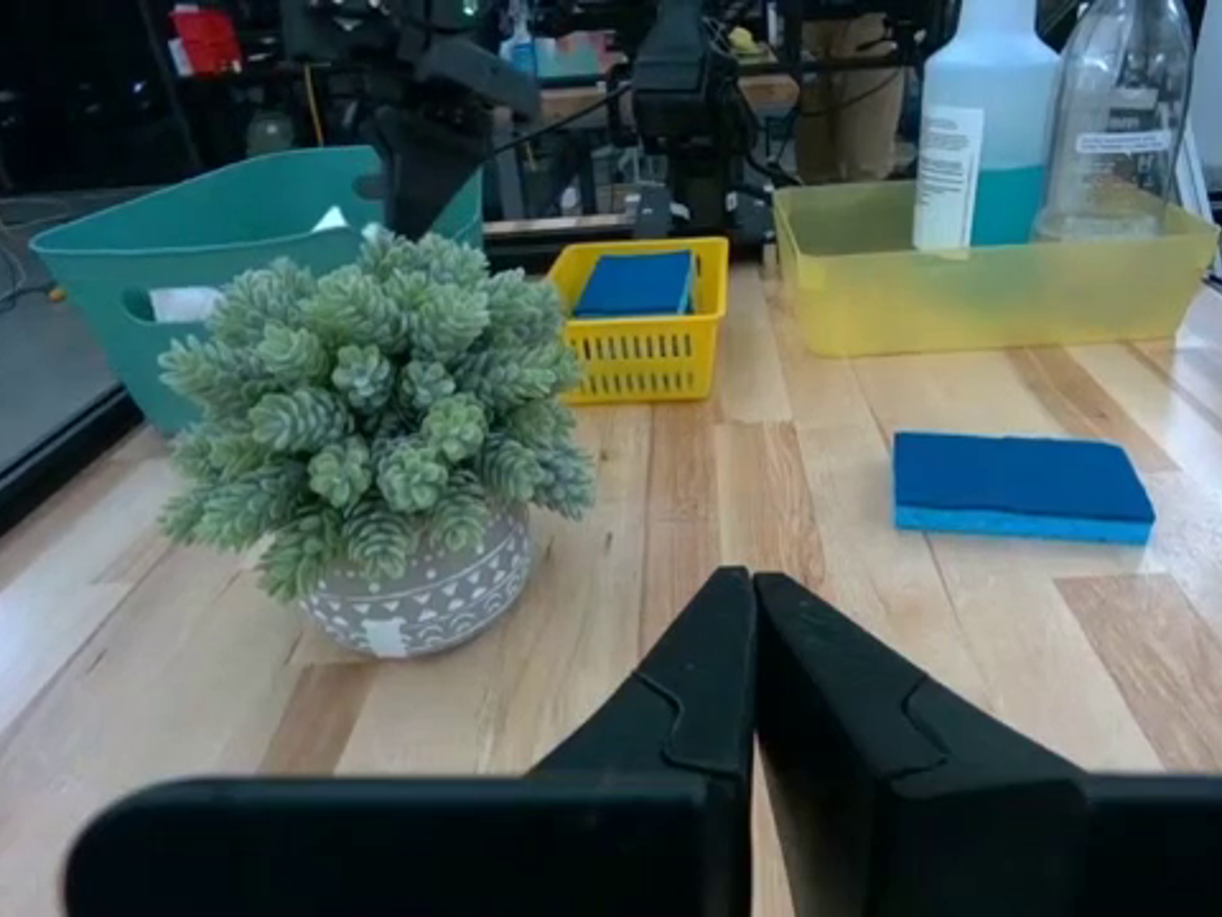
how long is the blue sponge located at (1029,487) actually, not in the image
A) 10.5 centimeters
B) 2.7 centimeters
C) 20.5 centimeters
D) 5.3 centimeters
A
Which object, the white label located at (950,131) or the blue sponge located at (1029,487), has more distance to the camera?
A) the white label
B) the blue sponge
A
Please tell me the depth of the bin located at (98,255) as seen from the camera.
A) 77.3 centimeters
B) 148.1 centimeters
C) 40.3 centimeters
C
